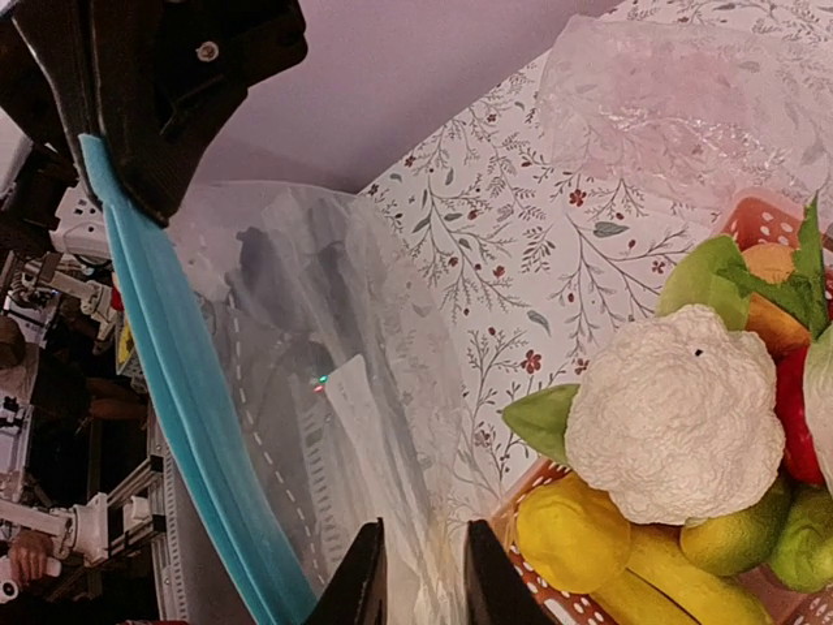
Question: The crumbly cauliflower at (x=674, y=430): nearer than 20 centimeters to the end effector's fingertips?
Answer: yep

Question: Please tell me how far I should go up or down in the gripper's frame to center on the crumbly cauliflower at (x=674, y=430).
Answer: 2.5 centimeters down

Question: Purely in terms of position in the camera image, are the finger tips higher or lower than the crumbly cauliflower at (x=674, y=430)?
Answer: lower

